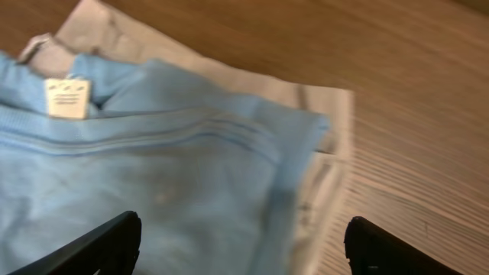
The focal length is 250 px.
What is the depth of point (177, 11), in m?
0.226
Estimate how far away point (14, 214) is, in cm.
13.5
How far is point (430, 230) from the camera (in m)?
0.197
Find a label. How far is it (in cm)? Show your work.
Pixel: (66, 91)
Endpoints: (46, 98), (88, 98)
Apparent span = 88 - 46 = 42 px
Actual span ≈ 2.6 cm
Distance from the camera = focal length · actual span / apparent span = 250 · 2.6 / 42 = 15.5 cm
